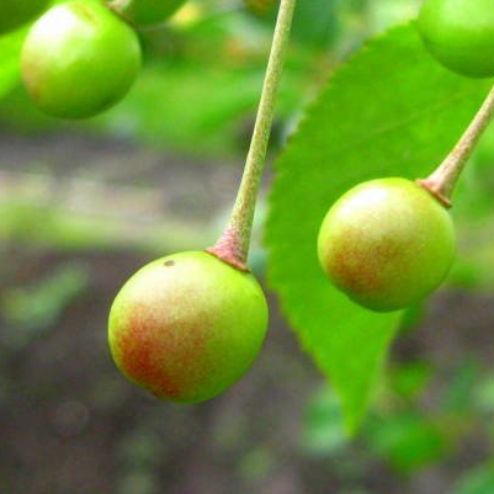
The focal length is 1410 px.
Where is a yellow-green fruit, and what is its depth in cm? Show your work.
Location: (187, 325)
Opposite edges: (112, 354), (266, 296)
Apparent span = sqrt((266 - 112)**2 + (354 - 296)**2) = 165 px
Actual span ~ 1.0 cm
Distance = focal length * actual span / apparent span = 1410 * 1.0 / 165 = 8.5 cm
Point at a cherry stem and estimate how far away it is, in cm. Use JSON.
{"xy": [281, 35], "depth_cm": 8.6}
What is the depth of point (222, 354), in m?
0.088
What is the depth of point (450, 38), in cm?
10.2
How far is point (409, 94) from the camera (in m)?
0.133
